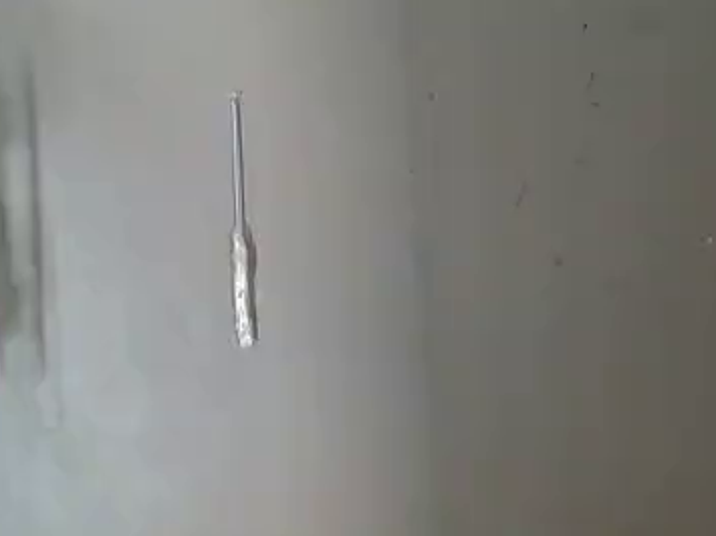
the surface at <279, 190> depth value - 61.6 centimetres
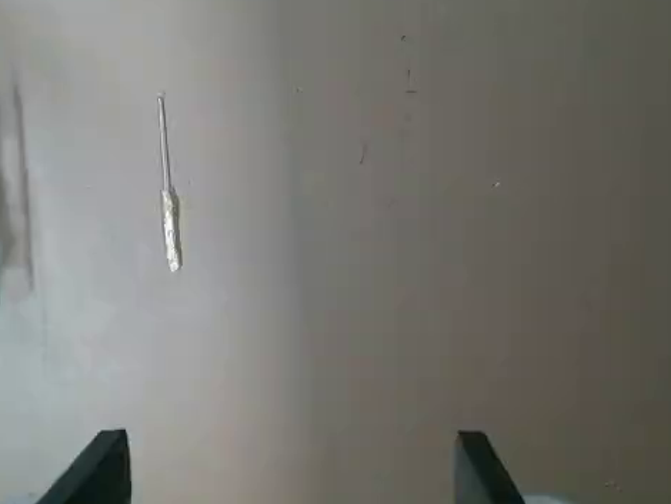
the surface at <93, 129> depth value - 60.2 centimetres
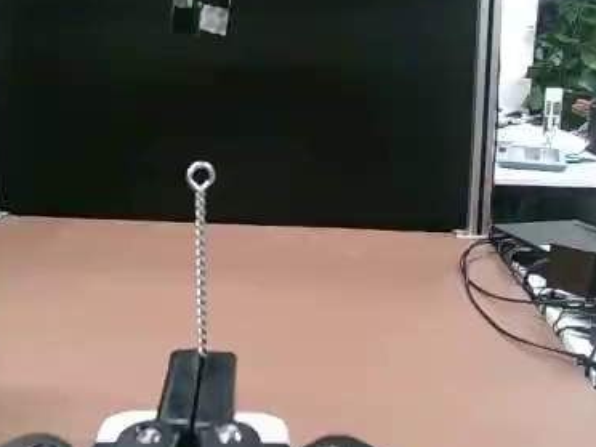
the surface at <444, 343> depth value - 90.8 centimetres
